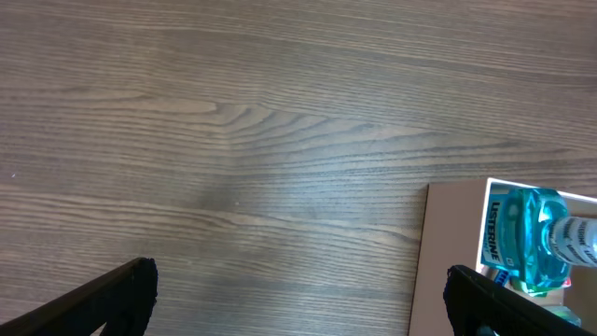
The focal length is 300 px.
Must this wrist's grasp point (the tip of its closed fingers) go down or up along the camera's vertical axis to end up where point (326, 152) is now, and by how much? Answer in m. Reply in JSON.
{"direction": "up", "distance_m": 0.053}

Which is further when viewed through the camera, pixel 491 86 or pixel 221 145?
pixel 491 86

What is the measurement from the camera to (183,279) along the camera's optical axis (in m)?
0.324

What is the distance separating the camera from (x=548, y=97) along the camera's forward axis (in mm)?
385

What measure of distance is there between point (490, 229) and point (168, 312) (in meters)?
0.327

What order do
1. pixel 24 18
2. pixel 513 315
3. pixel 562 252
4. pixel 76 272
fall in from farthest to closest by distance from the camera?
pixel 24 18 > pixel 76 272 > pixel 562 252 > pixel 513 315

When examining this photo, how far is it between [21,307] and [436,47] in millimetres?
550

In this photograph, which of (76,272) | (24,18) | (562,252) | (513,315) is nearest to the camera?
(513,315)

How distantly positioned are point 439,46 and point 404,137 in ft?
0.426

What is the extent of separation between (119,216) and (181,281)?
0.097m

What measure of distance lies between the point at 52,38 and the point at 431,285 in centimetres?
49.7

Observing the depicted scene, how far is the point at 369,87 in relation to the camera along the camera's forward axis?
0.367 metres

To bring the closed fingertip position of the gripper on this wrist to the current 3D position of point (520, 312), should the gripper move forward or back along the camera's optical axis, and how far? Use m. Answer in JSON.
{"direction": "back", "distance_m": 0.031}

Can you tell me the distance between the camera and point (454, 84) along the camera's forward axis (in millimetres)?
376

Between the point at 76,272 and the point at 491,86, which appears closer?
the point at 76,272

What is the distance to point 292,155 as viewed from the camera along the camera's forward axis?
0.349 meters

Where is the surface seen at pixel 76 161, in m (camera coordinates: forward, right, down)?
(0.329, -0.245, -0.009)

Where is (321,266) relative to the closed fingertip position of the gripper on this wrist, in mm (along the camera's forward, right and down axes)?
(243, 25, 75)

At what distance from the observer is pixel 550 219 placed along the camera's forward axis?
0.232 metres

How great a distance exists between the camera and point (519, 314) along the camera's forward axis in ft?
0.212

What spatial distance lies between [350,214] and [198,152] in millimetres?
186

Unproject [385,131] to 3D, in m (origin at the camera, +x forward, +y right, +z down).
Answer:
(0.362, 0.103, -0.045)

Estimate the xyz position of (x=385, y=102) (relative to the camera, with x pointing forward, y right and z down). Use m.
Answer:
(0.366, 0.104, -0.081)

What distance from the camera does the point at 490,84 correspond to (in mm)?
380

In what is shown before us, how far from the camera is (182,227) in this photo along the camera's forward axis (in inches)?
13.01

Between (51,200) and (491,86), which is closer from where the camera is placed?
(51,200)

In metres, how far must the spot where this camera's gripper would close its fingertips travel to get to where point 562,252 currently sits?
0.222
